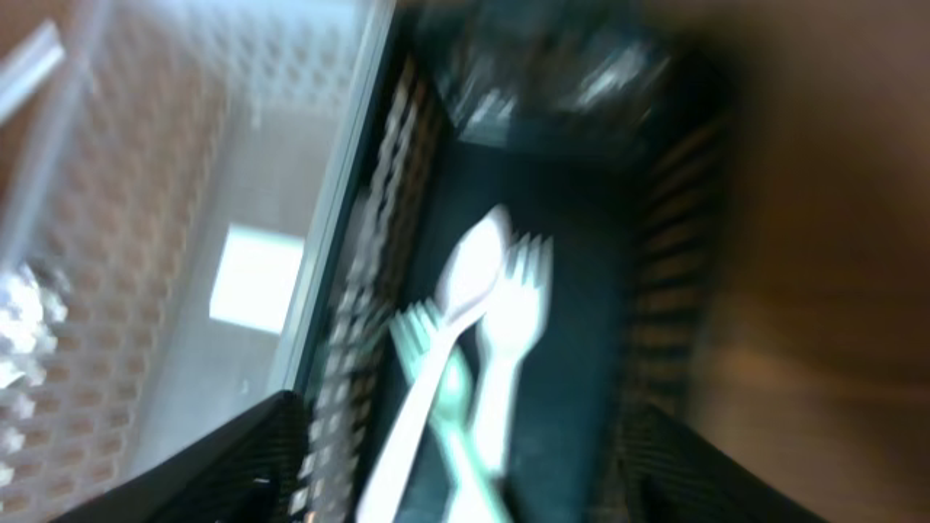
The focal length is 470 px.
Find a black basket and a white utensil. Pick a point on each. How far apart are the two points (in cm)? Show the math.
Black basket: pixel (628, 205), depth ≈ 23.5 cm
White utensil: pixel (512, 326), depth ≈ 22.5 cm
Difference in the image plane ≈ 8.3 cm
Depth difference = 23.5 - 22.5 = 1.0 cm
Straight-line distance = √(difference in the image plane² + depth difference²) = √(8.3² + 1.0²) = 8.4 cm
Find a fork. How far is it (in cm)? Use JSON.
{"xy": [414, 324], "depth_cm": 23.1}
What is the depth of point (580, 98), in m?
0.20
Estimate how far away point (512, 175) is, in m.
0.24
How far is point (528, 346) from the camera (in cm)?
22.5
